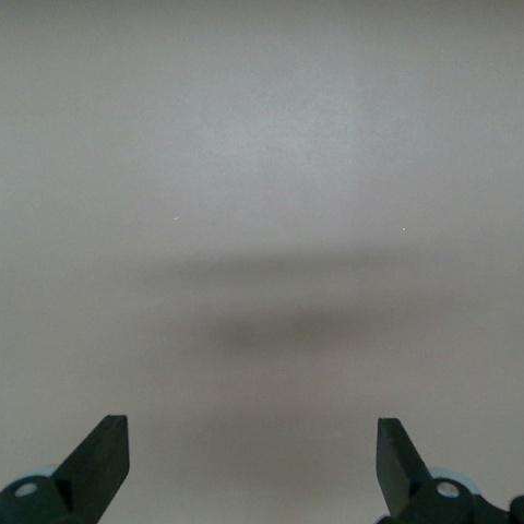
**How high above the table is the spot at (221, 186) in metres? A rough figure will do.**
0.00 m

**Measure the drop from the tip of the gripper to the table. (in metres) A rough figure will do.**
0.36 m

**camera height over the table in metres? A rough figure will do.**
0.51 m

